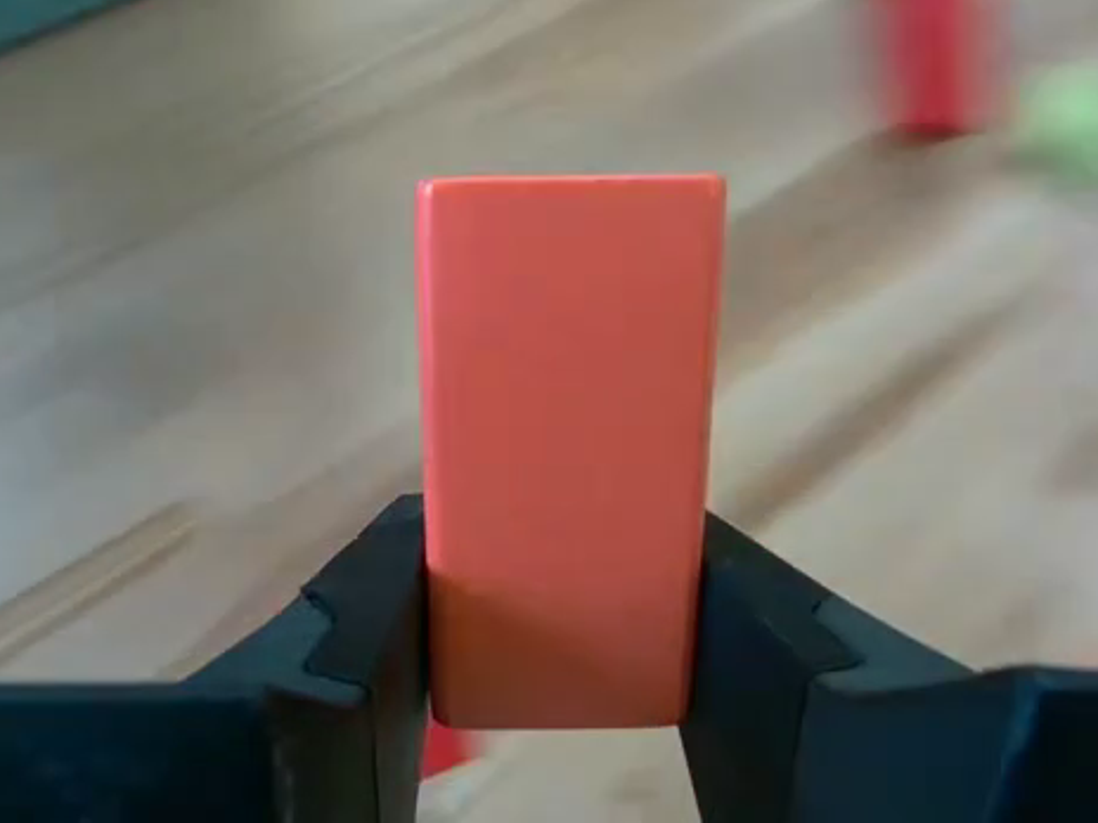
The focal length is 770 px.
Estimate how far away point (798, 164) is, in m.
0.232
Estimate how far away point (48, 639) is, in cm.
15.9
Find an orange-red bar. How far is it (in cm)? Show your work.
Pixel: (569, 263)
Edge pixels: (571, 178), (571, 727)
Span in pixels = 727 − 178 = 549 px
Physical span ≈ 5.8 cm
Depth = focal length × physical span / span in pixels = 770 × 5.8 / 549 = 8.1 cm
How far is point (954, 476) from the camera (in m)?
0.261
